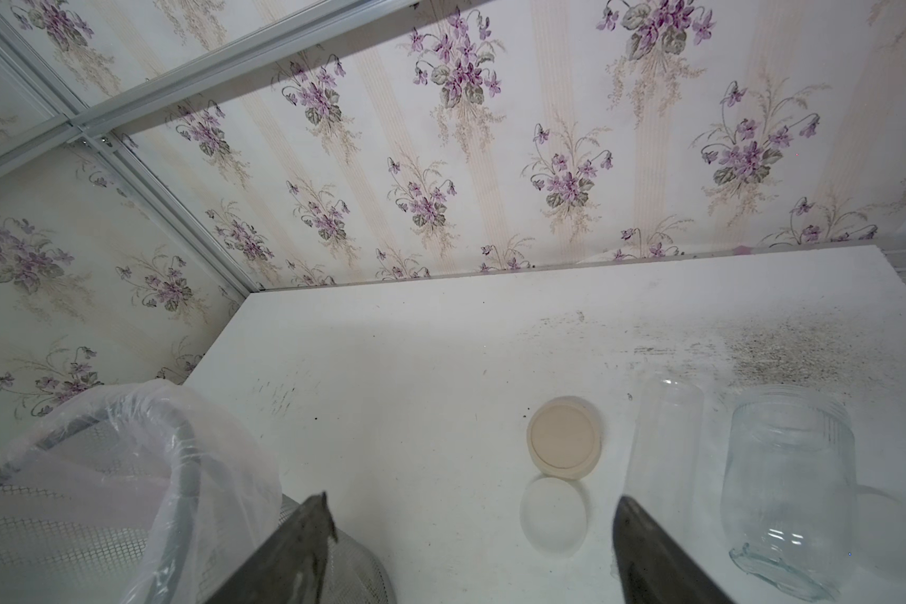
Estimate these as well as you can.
Reading the photo left to right like a line of English text, do you come to the narrow empty jar after or before the photo's centre?
A. before B. after
B.
With sorted(objs, key=lambda o: o.x), would the narrow empty jar appear before or after a detection at the image's centre column?
A. before B. after
B.
